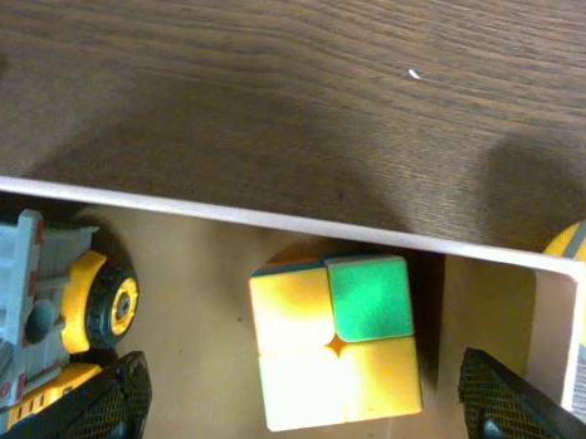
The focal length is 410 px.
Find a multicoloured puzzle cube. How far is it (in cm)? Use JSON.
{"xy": [332, 313], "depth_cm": 12.9}
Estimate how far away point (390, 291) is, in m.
0.129
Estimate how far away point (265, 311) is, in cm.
12.8
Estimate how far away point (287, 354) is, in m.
0.129
